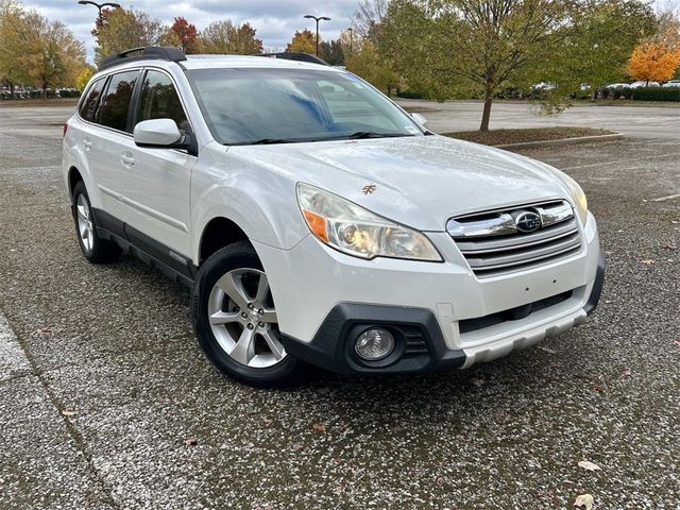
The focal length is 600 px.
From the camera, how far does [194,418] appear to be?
2889 millimetres

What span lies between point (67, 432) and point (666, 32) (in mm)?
52126

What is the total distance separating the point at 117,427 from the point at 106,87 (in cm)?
322

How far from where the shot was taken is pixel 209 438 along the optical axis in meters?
2.72

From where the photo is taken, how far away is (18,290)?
4.74 meters

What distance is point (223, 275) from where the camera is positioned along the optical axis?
307 centimetres

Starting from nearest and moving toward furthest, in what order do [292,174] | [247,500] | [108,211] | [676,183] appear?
[247,500] < [292,174] < [108,211] < [676,183]

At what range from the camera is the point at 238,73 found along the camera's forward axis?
12.9 feet

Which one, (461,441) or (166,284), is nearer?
(461,441)

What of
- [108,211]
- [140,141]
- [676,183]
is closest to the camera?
[140,141]

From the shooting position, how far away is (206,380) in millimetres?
3250

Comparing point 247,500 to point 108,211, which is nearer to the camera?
point 247,500

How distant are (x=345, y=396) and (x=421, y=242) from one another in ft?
3.32

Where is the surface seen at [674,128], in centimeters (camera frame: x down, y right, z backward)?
(-445, 1171, -2091)

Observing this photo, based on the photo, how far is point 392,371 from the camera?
8.43 ft

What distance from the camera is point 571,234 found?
296cm

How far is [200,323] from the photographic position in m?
3.23

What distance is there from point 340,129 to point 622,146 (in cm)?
1353

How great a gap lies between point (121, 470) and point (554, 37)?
13.6m

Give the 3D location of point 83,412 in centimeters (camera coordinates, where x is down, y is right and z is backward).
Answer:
(78, -127, -294)

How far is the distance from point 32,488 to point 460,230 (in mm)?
2058

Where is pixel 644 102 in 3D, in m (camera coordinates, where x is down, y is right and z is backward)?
(-10.79, 21.55, -42.25)

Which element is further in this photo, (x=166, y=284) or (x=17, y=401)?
(x=166, y=284)
